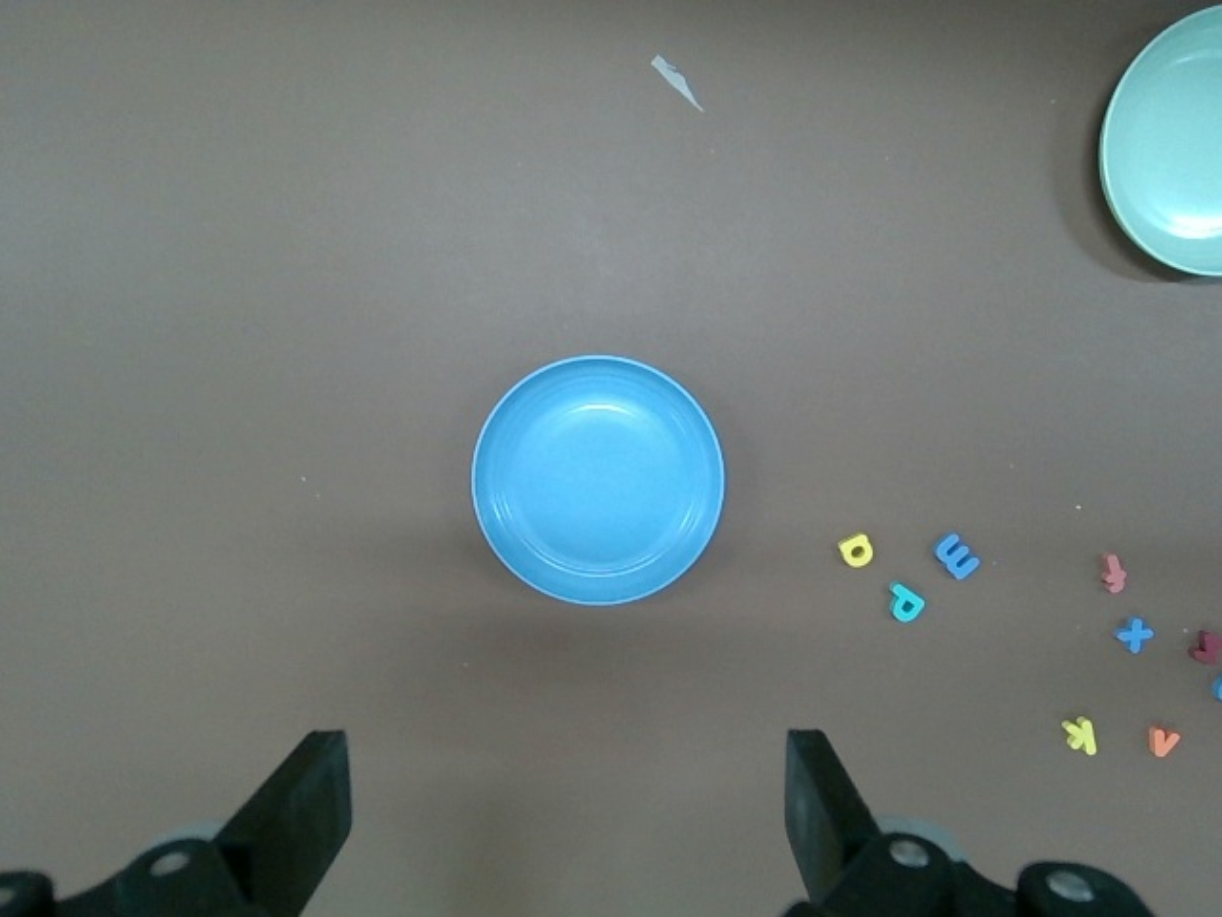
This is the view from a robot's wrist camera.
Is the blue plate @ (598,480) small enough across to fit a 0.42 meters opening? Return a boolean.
True
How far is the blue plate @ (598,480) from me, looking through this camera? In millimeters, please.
Approximately 601 millimeters.
